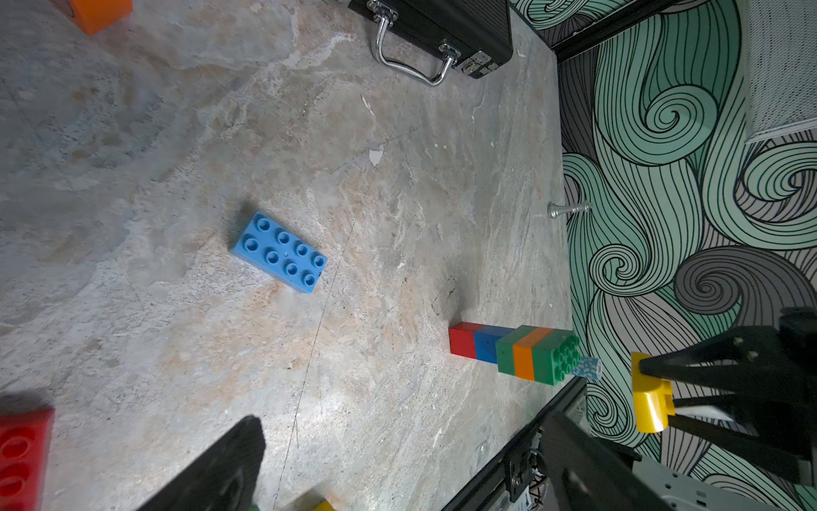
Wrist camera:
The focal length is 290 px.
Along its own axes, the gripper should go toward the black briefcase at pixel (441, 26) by 4.3 cm to the right and 16.1 cm up.
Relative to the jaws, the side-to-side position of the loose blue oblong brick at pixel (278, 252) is 9.3 cm to the left.
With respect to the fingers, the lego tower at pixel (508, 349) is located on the right.
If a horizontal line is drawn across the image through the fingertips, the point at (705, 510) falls below it.
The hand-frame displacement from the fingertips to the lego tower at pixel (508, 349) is 10.9 cm to the right, 12.5 cm down and 16.6 cm forward.
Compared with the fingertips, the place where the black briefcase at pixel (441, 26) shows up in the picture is higher.
